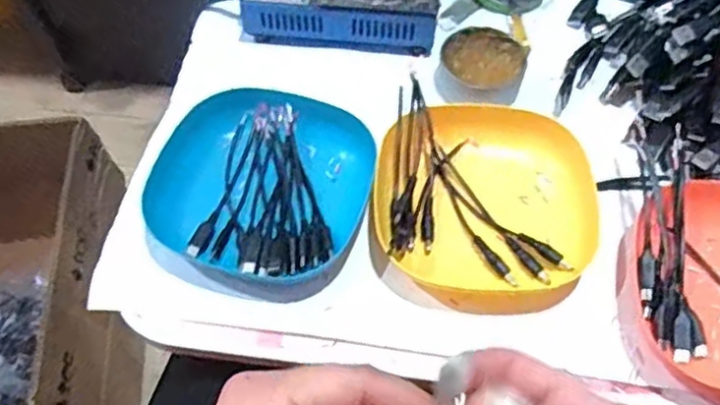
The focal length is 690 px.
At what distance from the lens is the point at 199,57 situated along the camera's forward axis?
0.549 meters

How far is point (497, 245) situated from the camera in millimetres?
441

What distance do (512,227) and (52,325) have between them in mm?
468

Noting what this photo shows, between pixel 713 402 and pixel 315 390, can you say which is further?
pixel 713 402

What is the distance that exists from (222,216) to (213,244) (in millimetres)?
23

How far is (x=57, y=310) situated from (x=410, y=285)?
41.0 cm

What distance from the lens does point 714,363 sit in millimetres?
398

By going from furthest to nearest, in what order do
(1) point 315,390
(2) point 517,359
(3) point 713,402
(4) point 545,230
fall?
(4) point 545,230 → (3) point 713,402 → (2) point 517,359 → (1) point 315,390

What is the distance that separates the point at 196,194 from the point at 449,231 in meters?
0.168

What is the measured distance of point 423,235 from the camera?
0.445 meters

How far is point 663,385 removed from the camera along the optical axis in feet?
1.297

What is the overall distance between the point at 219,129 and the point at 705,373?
342mm

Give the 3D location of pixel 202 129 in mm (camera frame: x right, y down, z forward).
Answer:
(-109, -51, 474)

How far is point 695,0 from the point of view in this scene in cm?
49.0

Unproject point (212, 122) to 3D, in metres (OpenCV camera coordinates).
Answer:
(-0.102, -0.056, 0.477)

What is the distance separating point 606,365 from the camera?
0.410 m

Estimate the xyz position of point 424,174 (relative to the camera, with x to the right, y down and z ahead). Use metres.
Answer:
(0.043, -0.019, 0.462)

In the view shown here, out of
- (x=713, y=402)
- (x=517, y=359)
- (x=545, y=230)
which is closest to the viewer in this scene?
(x=517, y=359)

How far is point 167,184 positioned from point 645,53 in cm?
34.3

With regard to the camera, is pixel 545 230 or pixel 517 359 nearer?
pixel 517 359

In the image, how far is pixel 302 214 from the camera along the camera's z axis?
450 millimetres

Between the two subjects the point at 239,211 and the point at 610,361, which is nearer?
the point at 610,361

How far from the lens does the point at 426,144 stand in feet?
1.535
